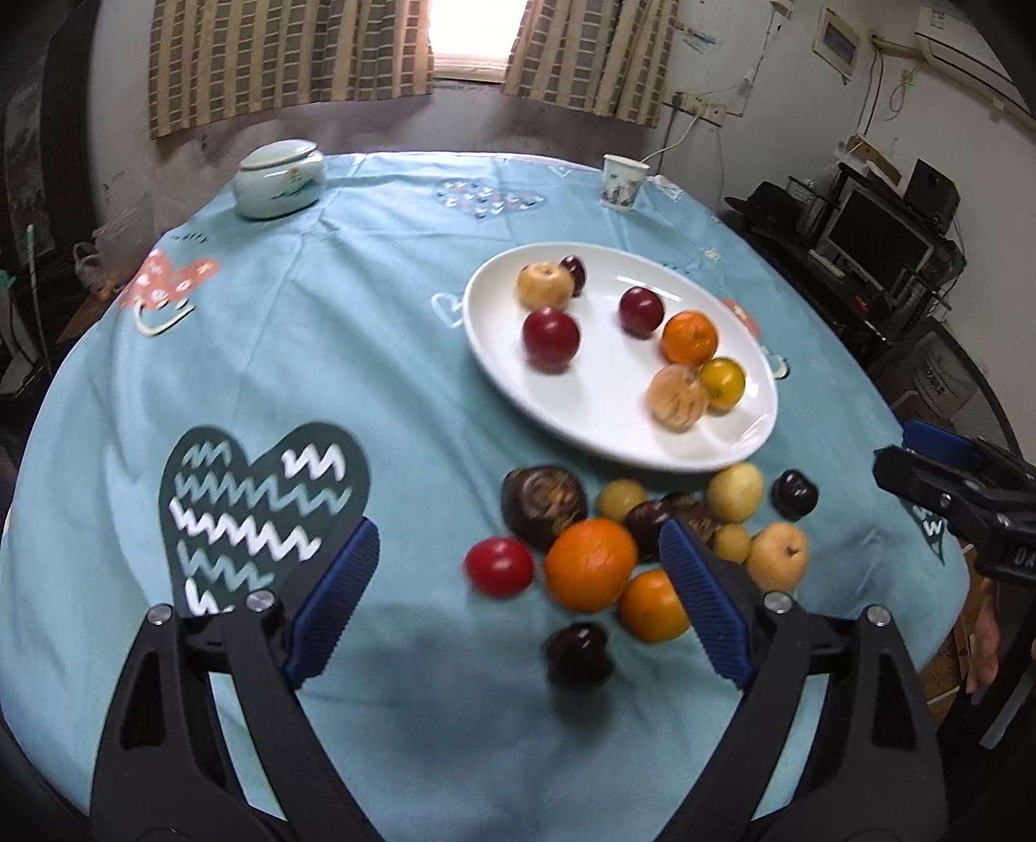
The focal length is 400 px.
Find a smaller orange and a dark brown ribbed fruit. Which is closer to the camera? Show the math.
Smaller orange: pixel (654, 606), depth: about 15.7 cm
Dark brown ribbed fruit: pixel (546, 506), depth: about 18.9 cm
Comparison: 15.7 < 18.9
Closer to the camera: smaller orange
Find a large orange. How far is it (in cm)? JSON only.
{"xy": [591, 565], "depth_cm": 16.0}
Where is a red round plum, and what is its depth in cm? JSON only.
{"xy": [500, 565], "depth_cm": 16.6}
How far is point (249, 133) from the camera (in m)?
0.75
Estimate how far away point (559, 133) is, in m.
0.99
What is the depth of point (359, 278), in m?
0.33
